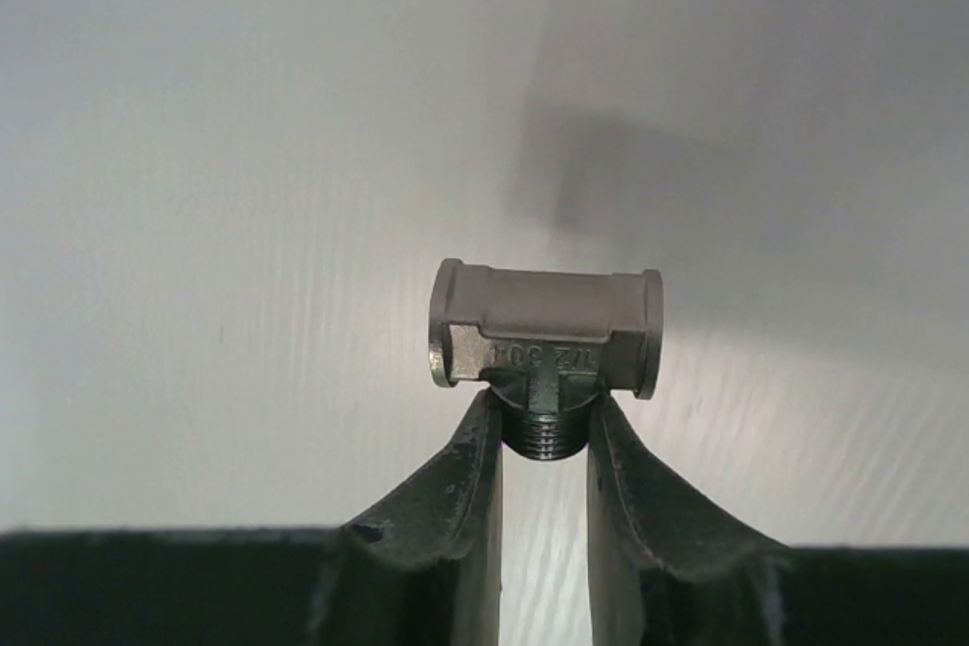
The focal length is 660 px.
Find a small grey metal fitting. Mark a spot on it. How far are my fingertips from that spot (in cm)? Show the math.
Where the fingertips would meet: at (549, 404), depth ≈ 14.9 cm
Small grey metal fitting: at (549, 333), depth ≈ 12.1 cm
Ahead = object depth - fingertip depth = 12.1 - 14.9 = -2.8 cm
Right of the fingertips ≈ 0.0 cm
Down from the fingertips ≈ -1.6 cm
Straight-line distance = sqrt(ahead^2 + right^2 + down^2) = sqrt((-2.8)^2 + 0.0^2 + (-1.6)^2) = 3.2 cm
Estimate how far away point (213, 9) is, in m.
0.160
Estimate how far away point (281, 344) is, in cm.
19.9
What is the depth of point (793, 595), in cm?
3.2
